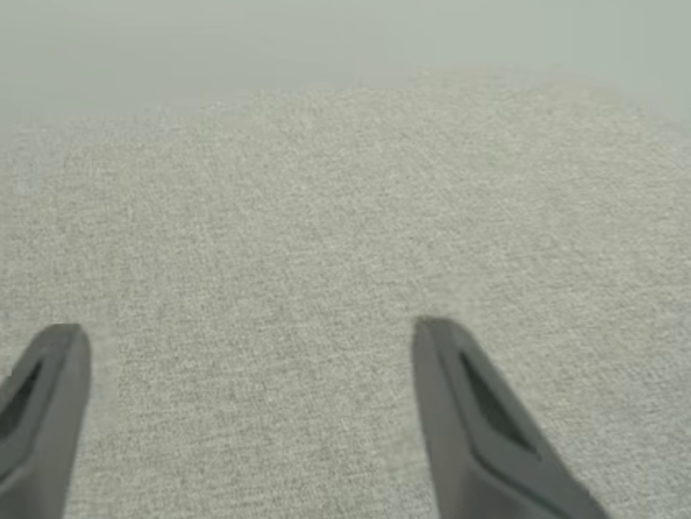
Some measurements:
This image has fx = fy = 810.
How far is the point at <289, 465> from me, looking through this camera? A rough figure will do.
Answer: 23 centimeters.
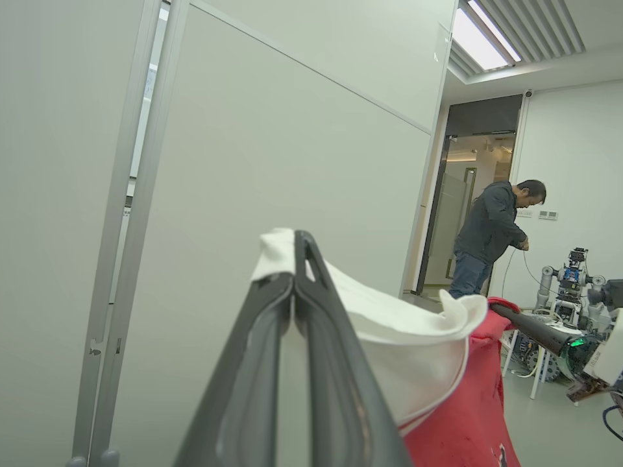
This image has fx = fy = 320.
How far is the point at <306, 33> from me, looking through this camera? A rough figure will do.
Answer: 88 centimeters.
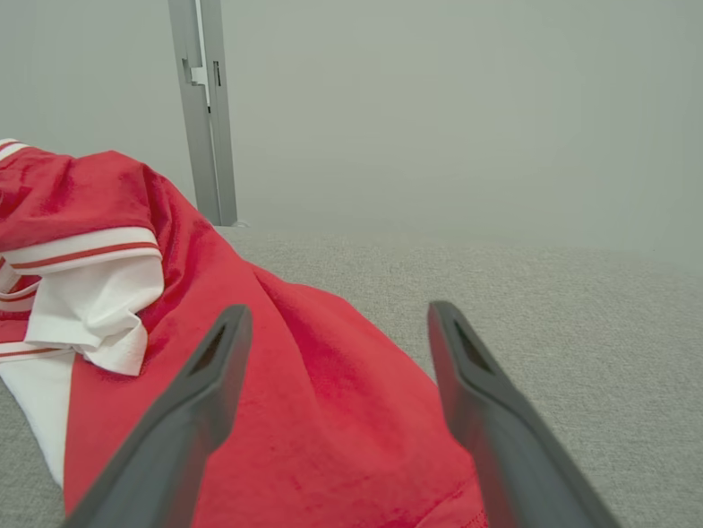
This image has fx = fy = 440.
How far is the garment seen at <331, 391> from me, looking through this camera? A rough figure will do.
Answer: 22 centimeters.
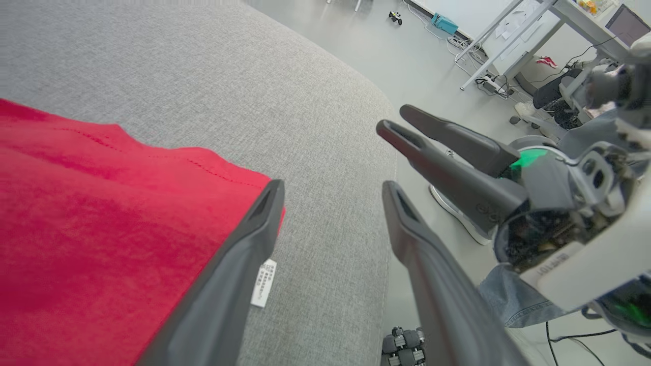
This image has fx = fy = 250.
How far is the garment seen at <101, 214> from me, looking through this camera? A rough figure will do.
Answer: 9 centimeters.
